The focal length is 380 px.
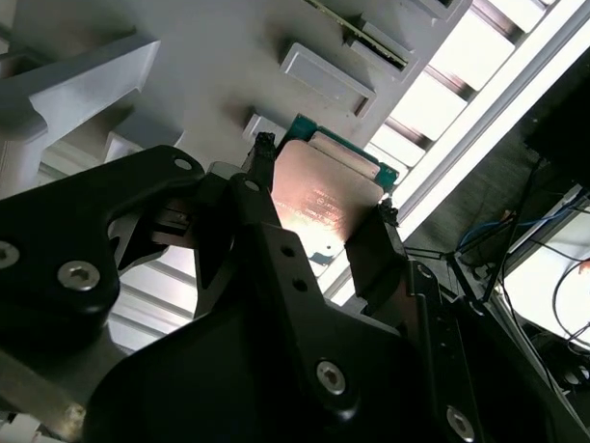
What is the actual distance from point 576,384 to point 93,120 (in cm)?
210.9

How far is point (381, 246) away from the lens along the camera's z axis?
136 millimetres

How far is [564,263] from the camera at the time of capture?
1.241 m

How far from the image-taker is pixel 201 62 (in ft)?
0.741

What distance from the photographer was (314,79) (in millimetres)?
220

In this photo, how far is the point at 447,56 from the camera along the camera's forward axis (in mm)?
230

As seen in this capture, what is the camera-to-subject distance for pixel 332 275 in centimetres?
32.4

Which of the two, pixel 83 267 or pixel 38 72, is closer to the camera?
pixel 83 267

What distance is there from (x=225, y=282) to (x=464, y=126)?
0.222 meters

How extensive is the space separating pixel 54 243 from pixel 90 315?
16mm

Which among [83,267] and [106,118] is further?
[106,118]

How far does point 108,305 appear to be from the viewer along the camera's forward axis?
0.206 feet

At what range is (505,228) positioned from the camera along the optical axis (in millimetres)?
1226

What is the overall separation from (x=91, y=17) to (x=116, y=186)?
0.184 meters

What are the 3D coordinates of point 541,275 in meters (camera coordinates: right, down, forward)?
(0.818, 0.180, 1.271)

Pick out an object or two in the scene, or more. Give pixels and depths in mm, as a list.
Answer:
- cpu (327, 201): 145 mm

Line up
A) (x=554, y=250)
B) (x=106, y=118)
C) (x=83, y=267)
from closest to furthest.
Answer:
1. (x=83, y=267)
2. (x=106, y=118)
3. (x=554, y=250)

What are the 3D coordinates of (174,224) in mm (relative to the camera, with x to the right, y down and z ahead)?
(-33, 1, 104)
